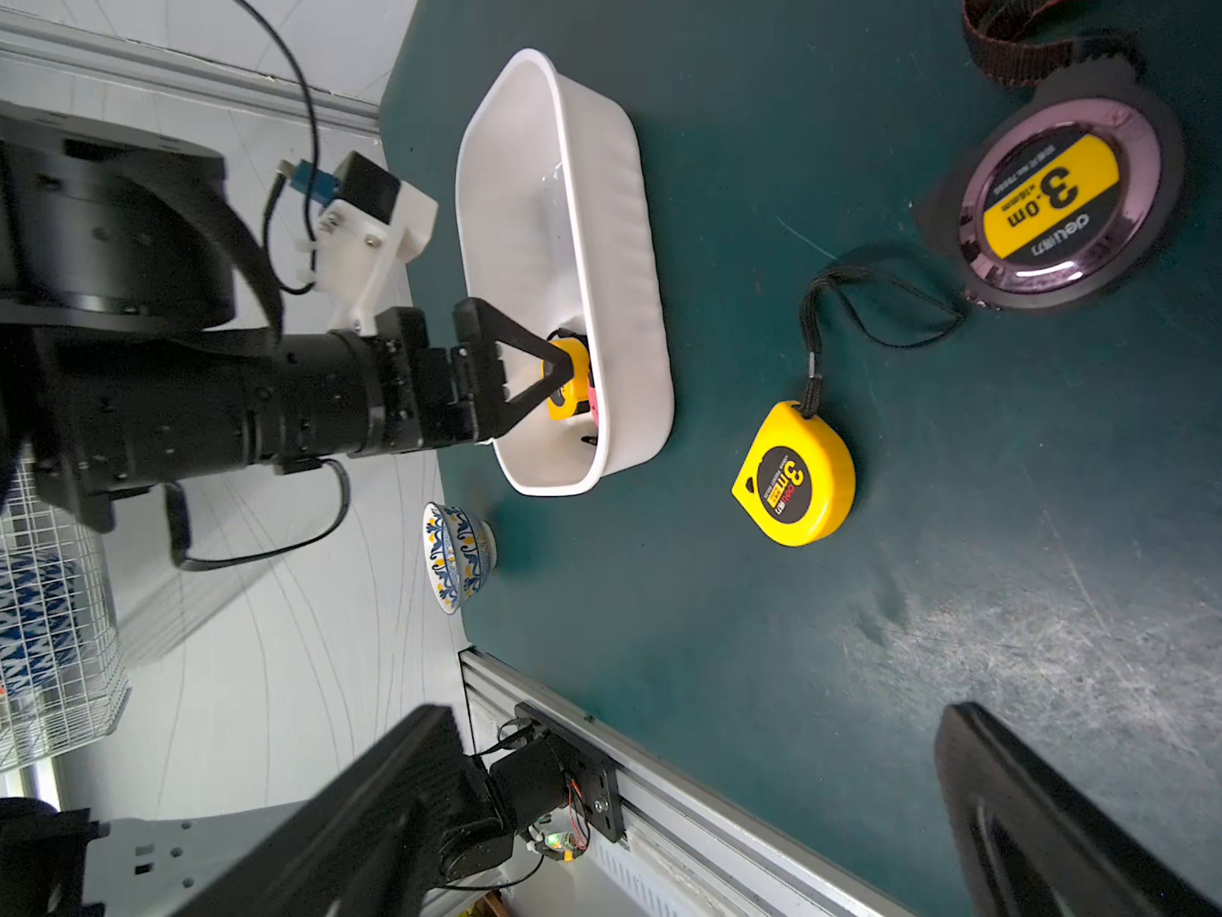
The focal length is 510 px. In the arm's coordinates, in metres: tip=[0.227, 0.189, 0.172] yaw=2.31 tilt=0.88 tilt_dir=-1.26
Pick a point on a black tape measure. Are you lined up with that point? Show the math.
Black tape measure: pixel (1049, 208)
Going straight down, the gripper lands at: (998, 544)
Gap right in the image ≈ 0.016 m
Gap up in the image ≈ 0.108 m
Image right, in the arm's axes = (cos(yaw), sin(yaw)) = (cos(2.31), sin(2.31)) = (-0.674, 0.739)
Image up, in the arm's axes = (-sin(yaw), cos(yaw)) = (-0.739, -0.674)
Move = gap right × image right + gap up × image up = 0.016 × (-0.674, 0.739) + 0.108 × (-0.739, -0.674) = (-0.091, -0.061) m
New position = tip + move = (0.227, 0.189) + (-0.091, -0.061) = (0.136, 0.128) m
Distance to move = √((-0.091)² + (-0.061)²) = 0.110 m
Lined up (within 0.02 m)? 0.110 ≥ 0.02, so no
